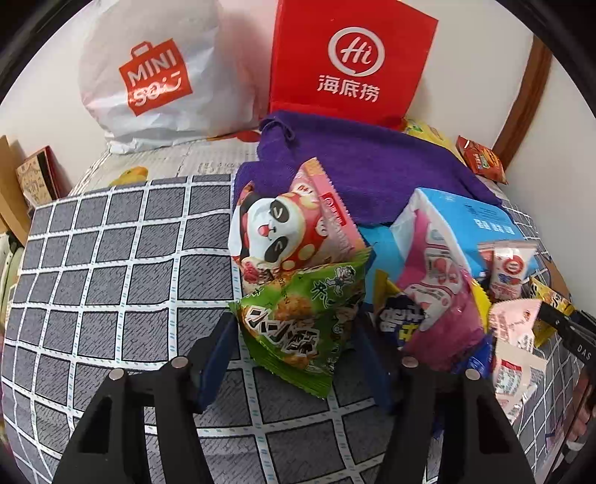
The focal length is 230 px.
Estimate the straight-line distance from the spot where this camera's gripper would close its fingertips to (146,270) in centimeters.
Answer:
10.8

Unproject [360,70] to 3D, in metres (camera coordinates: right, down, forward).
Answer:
(0.097, -0.273, 0.237)

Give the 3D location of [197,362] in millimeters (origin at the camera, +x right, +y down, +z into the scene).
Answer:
(-35, 38, 73)

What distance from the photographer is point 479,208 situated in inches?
6.01

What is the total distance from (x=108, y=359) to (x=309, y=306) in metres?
0.13

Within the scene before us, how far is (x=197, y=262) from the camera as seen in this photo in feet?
0.49

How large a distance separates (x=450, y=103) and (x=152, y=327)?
665mm

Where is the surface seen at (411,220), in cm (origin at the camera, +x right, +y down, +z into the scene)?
(9.6, -3.1, 16.8)

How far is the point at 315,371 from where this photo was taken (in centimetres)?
10.6

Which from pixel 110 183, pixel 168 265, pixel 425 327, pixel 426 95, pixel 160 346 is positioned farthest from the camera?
pixel 426 95

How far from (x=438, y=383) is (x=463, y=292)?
47 mm

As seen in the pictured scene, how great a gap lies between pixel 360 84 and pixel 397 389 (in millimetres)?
365

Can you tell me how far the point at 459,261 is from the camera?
11.8 cm

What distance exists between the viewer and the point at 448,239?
0.421ft

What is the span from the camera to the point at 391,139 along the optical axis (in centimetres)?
31.7

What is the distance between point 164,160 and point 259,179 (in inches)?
6.50

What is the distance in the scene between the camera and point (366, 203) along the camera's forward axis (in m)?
0.17

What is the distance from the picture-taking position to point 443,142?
35.7cm

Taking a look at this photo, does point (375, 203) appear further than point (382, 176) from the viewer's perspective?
No

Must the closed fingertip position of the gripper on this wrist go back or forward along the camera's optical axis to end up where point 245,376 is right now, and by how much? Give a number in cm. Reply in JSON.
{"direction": "back", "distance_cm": 1.8}

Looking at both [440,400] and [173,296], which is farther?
[173,296]

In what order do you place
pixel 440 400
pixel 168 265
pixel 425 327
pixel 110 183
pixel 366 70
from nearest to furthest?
pixel 440 400, pixel 425 327, pixel 168 265, pixel 110 183, pixel 366 70

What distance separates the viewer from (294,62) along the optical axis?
0.747ft

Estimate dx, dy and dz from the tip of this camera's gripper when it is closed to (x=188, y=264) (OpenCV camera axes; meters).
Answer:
(-0.072, -0.031, 0.016)

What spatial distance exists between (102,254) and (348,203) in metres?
0.20

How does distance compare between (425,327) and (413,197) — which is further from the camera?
(413,197)

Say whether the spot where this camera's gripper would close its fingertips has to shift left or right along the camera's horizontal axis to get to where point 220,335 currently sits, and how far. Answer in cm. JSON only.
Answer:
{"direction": "left", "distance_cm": 3.1}
